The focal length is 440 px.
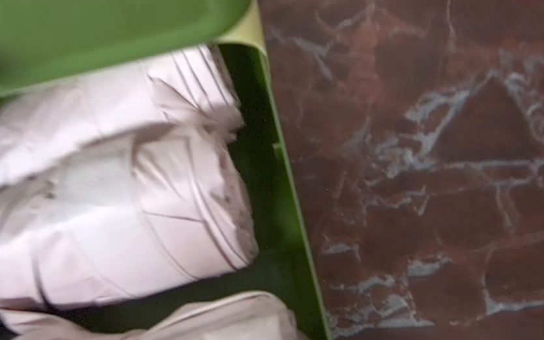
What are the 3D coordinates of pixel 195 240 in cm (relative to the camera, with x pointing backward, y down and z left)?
(-16.0, 2.3, 2.9)

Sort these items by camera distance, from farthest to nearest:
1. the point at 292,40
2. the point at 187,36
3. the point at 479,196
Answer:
the point at 292,40, the point at 479,196, the point at 187,36

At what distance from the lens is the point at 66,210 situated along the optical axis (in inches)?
5.94

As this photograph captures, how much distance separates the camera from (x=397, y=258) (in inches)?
8.24

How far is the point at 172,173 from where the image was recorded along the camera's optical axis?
0.15 metres

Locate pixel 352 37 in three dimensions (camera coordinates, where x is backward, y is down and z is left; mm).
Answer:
(-232, -65, -40)

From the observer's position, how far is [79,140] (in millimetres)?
178

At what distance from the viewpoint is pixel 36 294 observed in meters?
0.17

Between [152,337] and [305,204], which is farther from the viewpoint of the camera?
[305,204]

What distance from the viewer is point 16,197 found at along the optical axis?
0.534ft

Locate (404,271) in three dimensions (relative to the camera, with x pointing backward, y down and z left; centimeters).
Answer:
(-20.8, 4.0, -5.5)

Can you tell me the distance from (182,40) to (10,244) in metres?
0.10

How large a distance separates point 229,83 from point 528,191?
13.7 centimetres

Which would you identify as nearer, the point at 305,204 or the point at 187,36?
the point at 187,36

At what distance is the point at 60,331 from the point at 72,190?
56mm

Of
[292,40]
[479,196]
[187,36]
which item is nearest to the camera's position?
[187,36]

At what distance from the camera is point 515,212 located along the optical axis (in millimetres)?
211

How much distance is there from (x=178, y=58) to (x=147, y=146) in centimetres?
3.8

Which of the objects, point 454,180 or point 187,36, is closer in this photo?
point 187,36

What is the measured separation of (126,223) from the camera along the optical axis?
15.2 cm

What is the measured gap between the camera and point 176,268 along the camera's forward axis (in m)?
0.17

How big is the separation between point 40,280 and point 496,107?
0.21 metres
